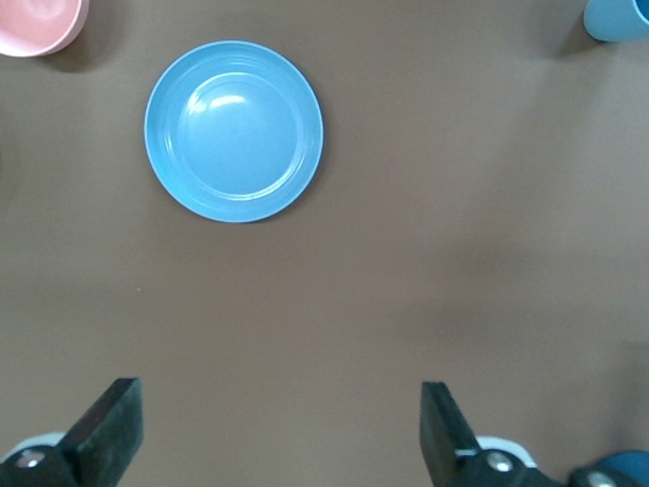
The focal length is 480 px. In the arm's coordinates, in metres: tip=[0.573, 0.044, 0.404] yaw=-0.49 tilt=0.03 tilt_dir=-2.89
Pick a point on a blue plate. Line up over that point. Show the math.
Blue plate: pixel (233, 117)
Spot straight below the gripper: (312, 224)
Error right in the picture ≈ -0.090 m
Error up in the picture ≈ 0.126 m
Picture right, in the arm's axes = (cos(yaw), sin(yaw)) = (cos(-0.49), sin(-0.49)) = (0.882, -0.471)
Picture up, in the arm's axes = (-sin(yaw), cos(yaw)) = (0.471, 0.882)
Move = error right · picture right + error up · picture up = -0.090 · (0.882, -0.471) + 0.126 · (0.471, 0.882) = (-0.020, 0.154) m
Goal = tip + move = (0.573, 0.044) + (-0.020, 0.154) = (0.553, 0.198) m
Length of the move = √((-0.020)² + 0.154²) = 0.155 m
Lined up to begin with (within 0.02 m)? 0.155 ≥ 0.02, so no
